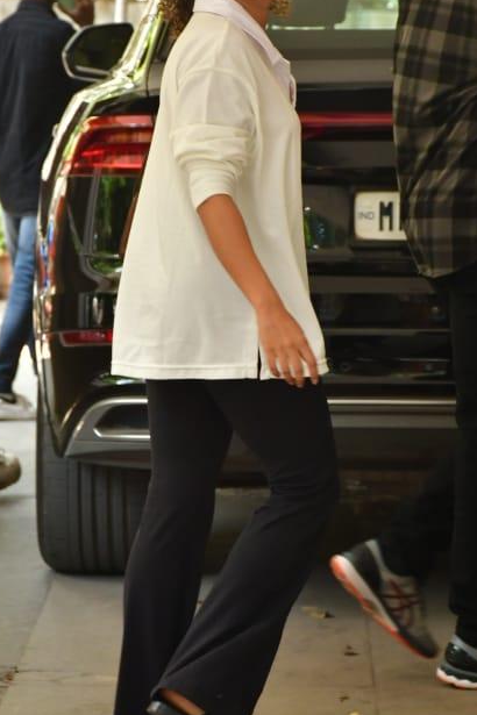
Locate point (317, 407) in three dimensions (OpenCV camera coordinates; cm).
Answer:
(15, 10, 594)

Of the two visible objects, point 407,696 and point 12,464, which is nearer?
point 407,696

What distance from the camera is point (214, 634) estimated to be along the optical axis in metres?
5.97

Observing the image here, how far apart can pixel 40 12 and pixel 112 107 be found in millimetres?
6126

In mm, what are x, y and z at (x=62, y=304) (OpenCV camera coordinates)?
(-457, -139, 8065)

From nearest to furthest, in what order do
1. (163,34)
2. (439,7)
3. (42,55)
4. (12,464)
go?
(439,7)
(163,34)
(12,464)
(42,55)

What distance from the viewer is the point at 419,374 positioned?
7802 mm

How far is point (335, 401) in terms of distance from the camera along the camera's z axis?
7801mm

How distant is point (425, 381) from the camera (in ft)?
25.6

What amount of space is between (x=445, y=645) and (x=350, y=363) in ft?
2.55

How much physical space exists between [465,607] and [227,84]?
1916 mm

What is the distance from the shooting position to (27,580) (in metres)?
9.03

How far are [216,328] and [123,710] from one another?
34.5 inches

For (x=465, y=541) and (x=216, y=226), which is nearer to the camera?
(x=216, y=226)

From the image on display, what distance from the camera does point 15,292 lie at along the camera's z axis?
13960mm

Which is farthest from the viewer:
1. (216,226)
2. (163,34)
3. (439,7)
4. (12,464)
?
(12,464)

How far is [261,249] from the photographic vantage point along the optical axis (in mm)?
5787

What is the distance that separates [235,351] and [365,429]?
2119 millimetres

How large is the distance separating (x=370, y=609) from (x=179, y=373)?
170 cm

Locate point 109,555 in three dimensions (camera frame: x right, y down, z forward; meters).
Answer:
(-0.37, 0.57, 9.01)

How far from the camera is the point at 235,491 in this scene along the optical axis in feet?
36.9

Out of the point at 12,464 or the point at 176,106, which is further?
the point at 12,464

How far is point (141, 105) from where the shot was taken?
778 centimetres
